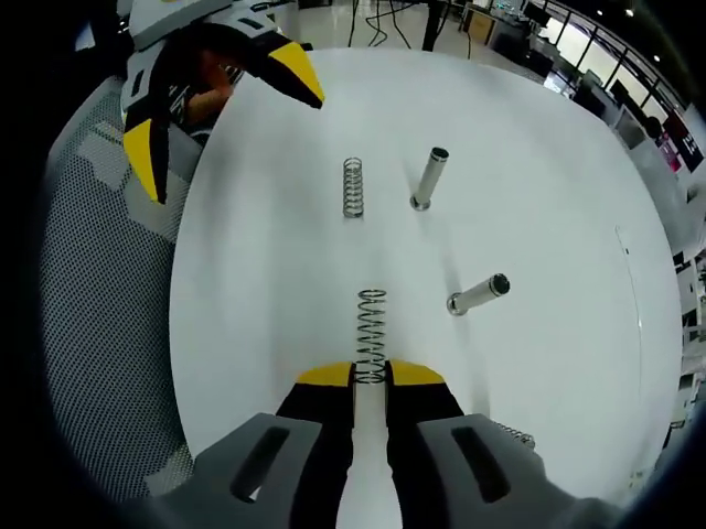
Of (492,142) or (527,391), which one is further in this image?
(492,142)

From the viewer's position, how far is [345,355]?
144 mm

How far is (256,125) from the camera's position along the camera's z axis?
22.0cm

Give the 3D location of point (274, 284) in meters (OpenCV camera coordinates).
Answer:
(-0.063, 0.017, 0.159)

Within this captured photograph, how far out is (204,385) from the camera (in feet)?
0.423

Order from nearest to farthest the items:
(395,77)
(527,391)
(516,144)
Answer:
(527,391)
(516,144)
(395,77)

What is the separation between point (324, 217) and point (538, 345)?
0.681 ft

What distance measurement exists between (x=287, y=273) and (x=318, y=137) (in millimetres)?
144

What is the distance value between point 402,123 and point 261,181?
0.159 meters

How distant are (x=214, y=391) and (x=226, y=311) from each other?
0.211 feet

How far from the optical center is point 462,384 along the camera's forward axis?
0.452ft

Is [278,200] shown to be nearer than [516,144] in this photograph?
Yes

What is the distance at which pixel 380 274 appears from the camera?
16.4 centimetres

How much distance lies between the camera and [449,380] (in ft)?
0.455

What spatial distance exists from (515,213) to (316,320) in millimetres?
202

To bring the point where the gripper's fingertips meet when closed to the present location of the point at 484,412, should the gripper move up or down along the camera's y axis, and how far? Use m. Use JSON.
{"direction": "down", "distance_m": 0.050}

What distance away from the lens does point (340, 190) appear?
0.187 metres

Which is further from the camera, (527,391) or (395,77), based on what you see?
(395,77)

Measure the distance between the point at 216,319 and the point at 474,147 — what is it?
298mm

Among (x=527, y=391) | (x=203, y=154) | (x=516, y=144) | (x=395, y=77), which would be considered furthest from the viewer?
(x=395, y=77)

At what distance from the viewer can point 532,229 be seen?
183 mm

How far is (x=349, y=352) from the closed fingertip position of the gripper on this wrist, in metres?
0.023

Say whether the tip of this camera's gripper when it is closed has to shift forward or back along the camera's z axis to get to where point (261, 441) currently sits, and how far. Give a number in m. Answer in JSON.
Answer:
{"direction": "back", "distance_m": 0.080}

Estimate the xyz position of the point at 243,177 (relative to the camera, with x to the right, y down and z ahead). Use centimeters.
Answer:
(-11.3, -7.9, 19.2)

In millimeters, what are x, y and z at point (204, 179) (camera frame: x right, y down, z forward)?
(-163, -86, 192)

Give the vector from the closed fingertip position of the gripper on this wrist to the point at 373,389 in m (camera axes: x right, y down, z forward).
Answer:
(0.003, 0.022, 0.011)

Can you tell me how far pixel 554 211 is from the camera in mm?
195
